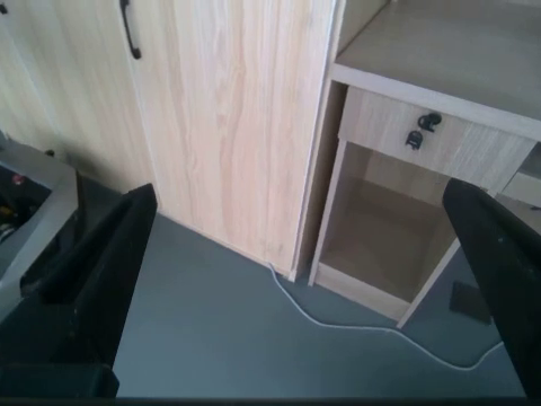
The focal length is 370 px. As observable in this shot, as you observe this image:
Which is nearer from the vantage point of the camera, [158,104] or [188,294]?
[158,104]

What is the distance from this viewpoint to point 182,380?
35.53 inches

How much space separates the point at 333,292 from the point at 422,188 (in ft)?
1.335

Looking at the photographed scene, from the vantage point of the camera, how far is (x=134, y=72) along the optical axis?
0.807m

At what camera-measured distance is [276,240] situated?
95.9 cm

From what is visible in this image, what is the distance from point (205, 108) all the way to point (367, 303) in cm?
67.2

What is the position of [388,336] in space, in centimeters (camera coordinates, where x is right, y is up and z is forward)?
(31.5, -35.9, 100.4)

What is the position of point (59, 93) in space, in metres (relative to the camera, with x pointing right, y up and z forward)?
(-0.562, 0.292, 0.983)

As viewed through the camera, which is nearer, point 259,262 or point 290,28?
point 290,28

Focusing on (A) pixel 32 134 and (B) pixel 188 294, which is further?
(A) pixel 32 134

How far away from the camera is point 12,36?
3.039ft

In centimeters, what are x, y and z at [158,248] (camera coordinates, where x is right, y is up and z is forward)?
(-34.1, -13.9, 112.5)

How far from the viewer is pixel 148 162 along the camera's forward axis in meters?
0.999

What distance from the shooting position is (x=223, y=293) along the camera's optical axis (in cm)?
105.1

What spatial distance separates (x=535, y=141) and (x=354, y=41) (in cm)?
32.5

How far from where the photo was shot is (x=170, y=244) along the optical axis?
44.77 inches

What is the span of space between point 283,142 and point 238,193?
0.216 metres

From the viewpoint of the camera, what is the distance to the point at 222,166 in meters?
0.869

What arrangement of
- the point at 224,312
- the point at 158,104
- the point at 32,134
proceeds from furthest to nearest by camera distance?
the point at 32,134 → the point at 224,312 → the point at 158,104

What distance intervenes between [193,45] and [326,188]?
0.418 meters

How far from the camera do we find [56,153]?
3.988ft

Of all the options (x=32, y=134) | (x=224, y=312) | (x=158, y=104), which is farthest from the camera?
(x=32, y=134)

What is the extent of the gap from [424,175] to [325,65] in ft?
2.002
